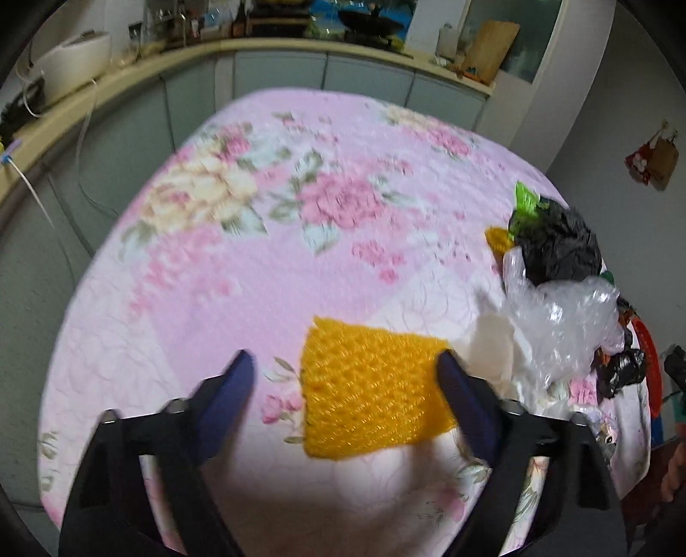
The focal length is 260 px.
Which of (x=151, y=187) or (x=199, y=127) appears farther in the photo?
(x=199, y=127)

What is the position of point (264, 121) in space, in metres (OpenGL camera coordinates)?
(-0.097, 0.203, -0.274)

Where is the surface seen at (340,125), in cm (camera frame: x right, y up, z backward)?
(-0.3, 21.0, -30.3)

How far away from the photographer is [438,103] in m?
0.918

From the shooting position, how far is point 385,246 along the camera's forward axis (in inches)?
7.56

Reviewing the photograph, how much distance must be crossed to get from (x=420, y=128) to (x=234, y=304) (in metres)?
0.380

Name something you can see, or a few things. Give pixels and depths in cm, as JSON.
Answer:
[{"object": "quilt", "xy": [257, 257], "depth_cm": 16.6}]

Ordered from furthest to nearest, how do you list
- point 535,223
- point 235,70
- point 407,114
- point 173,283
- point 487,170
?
point 235,70, point 407,114, point 487,170, point 535,223, point 173,283

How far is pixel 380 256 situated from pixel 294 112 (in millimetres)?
261

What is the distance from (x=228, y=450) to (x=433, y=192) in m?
0.276

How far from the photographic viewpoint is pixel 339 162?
9.75 inches

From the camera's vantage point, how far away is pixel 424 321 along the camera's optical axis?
0.524 feet

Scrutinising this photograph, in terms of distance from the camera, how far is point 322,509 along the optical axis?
3.47 inches

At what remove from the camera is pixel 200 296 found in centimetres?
14.2

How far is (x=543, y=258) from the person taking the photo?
0.488 ft

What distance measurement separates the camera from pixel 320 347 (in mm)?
123

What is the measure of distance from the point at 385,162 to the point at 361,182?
61mm

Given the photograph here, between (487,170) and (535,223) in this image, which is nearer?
(535,223)
